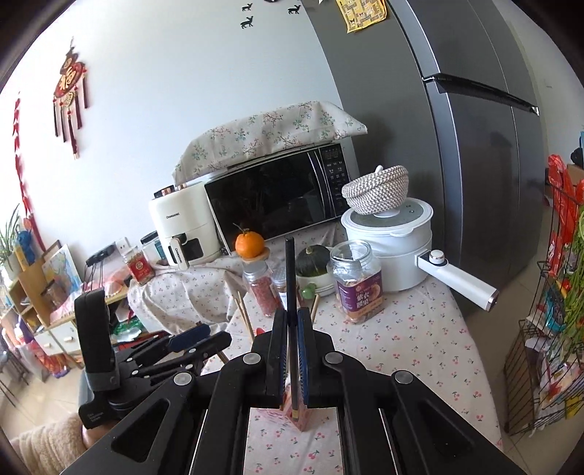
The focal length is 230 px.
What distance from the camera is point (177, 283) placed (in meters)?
0.738

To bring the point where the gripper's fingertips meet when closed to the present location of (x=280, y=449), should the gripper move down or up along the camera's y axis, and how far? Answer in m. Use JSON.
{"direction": "down", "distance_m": 0.273}

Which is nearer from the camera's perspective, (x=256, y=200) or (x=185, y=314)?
(x=256, y=200)

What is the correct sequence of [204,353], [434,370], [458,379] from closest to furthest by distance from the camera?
[204,353]
[458,379]
[434,370]

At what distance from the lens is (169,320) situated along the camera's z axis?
30.06 inches

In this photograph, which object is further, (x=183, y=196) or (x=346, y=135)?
(x=183, y=196)

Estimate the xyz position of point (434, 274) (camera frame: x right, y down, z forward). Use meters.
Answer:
(0.295, 0.037, 0.404)

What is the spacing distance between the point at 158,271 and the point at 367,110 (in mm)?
1020

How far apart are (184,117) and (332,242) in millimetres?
847

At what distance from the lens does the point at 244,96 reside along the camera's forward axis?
78.0 cm

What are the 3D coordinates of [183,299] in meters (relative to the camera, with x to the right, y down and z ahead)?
(-0.405, 0.155, 0.744)

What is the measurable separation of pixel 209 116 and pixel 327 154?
0.580 meters

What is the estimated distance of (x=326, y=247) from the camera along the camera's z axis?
0.612 m

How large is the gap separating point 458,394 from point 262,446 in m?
0.335

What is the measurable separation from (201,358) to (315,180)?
2.001 ft

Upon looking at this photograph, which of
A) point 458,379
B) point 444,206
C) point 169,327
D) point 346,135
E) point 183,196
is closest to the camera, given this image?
point 458,379

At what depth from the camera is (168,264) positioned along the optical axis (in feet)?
2.636

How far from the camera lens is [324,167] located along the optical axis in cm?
65.0

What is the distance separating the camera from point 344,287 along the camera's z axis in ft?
1.418

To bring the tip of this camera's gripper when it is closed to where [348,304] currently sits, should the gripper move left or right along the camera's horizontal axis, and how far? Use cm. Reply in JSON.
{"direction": "right", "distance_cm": 11.2}

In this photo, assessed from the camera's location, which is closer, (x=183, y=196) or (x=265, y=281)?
(x=265, y=281)

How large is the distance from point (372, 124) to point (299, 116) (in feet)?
1.018

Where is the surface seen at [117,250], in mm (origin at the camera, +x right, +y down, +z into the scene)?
(-938, -37, 927)

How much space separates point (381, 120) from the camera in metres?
0.628

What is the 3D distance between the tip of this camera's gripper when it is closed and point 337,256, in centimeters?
33.0

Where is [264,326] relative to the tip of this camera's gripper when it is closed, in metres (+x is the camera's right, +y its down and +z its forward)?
(-0.076, 0.140, 0.419)

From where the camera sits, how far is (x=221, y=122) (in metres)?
0.816
